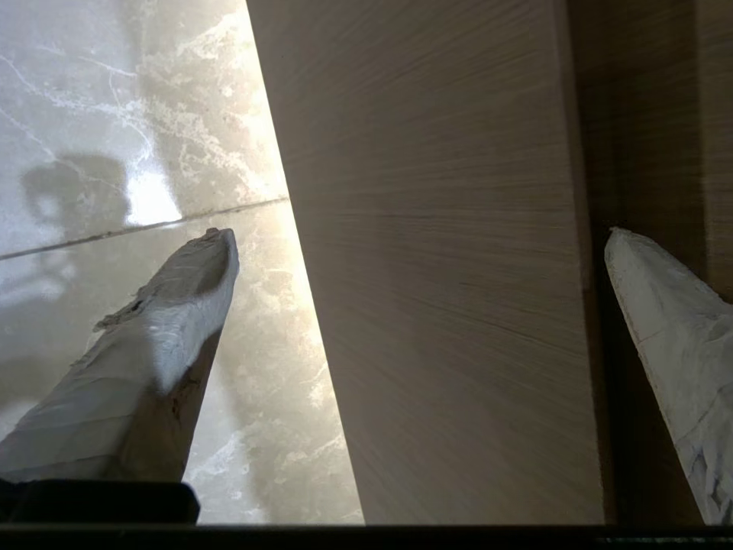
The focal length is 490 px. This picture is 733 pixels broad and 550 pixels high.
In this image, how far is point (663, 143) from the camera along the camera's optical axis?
115 mm

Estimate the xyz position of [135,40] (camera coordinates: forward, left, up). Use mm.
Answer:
(482, 223, 227)

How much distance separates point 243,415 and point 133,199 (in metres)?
0.263

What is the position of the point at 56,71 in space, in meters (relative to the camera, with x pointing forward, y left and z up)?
(0.459, 0.283, 0.186)

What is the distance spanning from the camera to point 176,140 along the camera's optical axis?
51.1cm

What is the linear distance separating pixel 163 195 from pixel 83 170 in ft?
0.241

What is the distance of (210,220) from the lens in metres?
0.532

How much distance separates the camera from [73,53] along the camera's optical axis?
463mm

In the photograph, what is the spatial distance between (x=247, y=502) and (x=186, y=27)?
1.720 feet

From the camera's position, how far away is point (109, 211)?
0.495 m

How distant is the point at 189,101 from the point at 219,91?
1.28 inches

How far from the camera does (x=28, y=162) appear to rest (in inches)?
18.11

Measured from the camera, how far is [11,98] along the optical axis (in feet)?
1.468

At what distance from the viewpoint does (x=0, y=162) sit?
0.451 m

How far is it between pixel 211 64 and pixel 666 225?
19.81 inches

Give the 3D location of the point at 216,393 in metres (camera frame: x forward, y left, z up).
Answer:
(0.557, 0.167, -0.133)

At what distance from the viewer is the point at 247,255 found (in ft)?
1.821

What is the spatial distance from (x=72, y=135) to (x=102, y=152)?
1.11 inches
